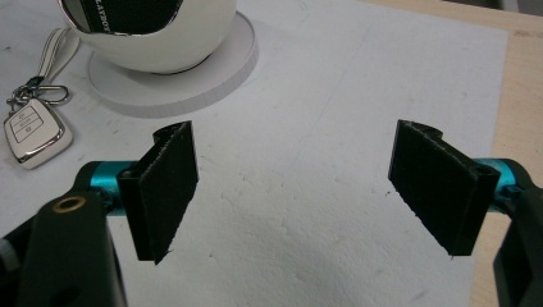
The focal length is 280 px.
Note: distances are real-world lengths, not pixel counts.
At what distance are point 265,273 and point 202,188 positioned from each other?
7.2 centimetres

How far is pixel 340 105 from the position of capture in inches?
9.12

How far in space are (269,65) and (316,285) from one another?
7.77 inches

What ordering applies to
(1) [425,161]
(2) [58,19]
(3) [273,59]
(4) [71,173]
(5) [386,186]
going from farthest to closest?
1. (2) [58,19]
2. (3) [273,59]
3. (4) [71,173]
4. (5) [386,186]
5. (1) [425,161]

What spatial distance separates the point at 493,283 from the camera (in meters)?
0.146

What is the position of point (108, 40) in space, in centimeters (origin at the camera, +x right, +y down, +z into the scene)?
(-11.5, -8.0, 19.5)

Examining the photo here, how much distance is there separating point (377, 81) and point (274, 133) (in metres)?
0.107

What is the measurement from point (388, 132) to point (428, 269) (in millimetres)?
99

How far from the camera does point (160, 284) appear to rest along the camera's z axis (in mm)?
160

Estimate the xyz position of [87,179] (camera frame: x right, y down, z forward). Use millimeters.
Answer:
(-54, 8, 81)

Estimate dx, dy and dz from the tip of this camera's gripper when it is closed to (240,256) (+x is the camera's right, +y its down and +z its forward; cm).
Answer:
(-2.7, 5.5, 5.3)

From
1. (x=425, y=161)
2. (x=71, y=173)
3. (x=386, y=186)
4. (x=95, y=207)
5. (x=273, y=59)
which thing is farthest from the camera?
(x=273, y=59)

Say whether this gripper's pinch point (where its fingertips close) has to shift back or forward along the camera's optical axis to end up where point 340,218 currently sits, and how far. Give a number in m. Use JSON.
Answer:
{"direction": "forward", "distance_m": 0.062}

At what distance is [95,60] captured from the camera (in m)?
0.269

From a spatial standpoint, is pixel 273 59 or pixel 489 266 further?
pixel 273 59

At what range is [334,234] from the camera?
0.169 meters

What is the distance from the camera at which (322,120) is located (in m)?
0.224

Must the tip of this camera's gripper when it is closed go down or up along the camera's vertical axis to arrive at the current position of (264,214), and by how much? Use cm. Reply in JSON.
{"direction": "down", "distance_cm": 3.3}

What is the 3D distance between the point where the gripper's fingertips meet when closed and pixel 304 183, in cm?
8.1

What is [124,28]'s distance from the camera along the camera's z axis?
0.218 meters

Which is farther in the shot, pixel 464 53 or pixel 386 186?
pixel 464 53

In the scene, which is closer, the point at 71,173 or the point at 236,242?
the point at 236,242

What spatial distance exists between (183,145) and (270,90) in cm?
16.3

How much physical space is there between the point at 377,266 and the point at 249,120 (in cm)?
14.0

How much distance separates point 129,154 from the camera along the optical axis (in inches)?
8.54

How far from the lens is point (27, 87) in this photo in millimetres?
258

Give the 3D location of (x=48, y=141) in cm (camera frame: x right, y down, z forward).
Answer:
(-17.1, -0.9, 21.2)
